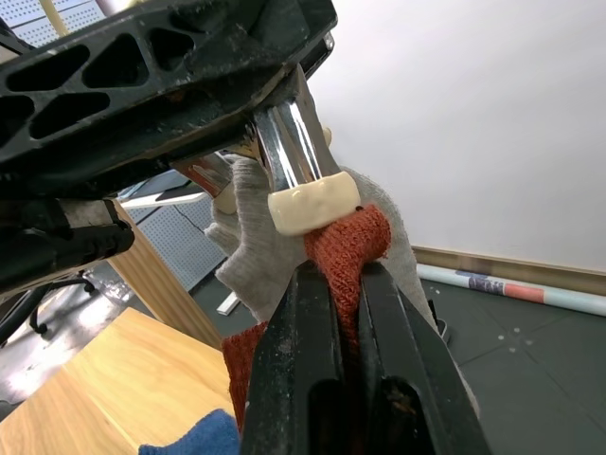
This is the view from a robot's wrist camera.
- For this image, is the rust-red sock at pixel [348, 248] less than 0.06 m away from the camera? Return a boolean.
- false
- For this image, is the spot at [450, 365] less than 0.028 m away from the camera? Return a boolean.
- false
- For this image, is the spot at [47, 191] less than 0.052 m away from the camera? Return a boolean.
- false
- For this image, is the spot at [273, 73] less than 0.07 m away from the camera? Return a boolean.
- false
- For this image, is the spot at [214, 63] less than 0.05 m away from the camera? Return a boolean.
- false
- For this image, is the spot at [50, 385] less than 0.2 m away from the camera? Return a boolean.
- false
